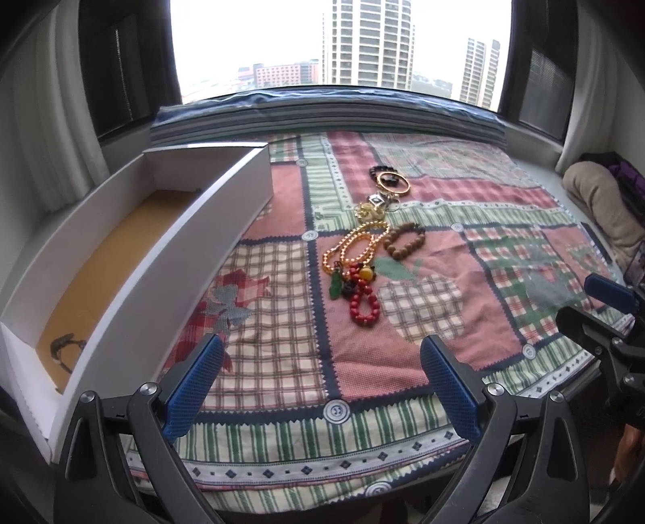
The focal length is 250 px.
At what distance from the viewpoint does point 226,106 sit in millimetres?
563

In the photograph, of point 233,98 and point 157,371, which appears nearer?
point 157,371

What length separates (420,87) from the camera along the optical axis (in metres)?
0.68

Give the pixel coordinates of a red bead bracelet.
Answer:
[365, 306]

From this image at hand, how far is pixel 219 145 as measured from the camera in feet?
1.18

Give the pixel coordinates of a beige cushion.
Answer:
(600,206)

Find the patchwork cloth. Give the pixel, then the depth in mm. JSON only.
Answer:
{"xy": [403, 363], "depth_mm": 229}

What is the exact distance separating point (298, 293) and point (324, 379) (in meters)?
0.11

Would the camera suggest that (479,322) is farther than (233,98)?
No

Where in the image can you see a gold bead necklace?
(354, 246)

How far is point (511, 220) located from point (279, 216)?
0.46 metres

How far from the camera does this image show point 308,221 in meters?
0.38

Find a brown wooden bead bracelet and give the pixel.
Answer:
(405, 240)

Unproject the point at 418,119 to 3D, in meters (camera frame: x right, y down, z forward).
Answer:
(0.298, -0.450, 0.622)

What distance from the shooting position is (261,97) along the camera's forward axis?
1.869 feet

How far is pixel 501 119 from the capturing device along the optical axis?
673mm

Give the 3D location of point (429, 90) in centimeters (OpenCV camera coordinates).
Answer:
(40.6, -65.9, 68.9)

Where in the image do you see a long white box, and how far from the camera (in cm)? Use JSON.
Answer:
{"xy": [193, 242], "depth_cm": 24.5}

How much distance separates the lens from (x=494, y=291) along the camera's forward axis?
0.934 ft

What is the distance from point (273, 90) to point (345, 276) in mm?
685

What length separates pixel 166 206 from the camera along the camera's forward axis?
414 mm

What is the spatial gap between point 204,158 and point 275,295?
29.1 cm

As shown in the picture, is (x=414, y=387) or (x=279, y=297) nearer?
(x=414, y=387)
